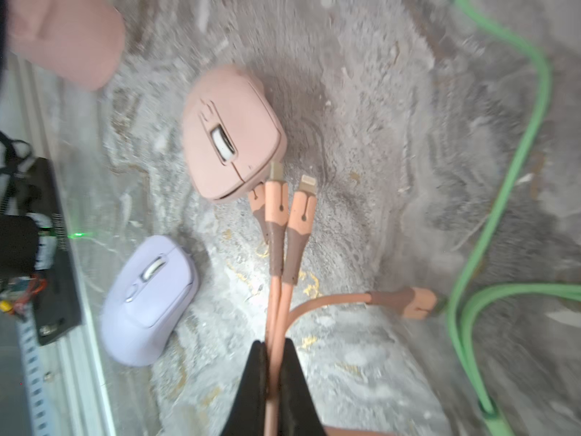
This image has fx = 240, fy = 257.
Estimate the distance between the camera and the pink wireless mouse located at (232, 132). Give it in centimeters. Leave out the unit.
13.9
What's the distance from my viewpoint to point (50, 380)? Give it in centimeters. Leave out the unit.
24.8
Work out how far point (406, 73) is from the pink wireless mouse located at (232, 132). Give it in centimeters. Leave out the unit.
10.8
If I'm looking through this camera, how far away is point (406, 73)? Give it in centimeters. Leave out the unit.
14.9
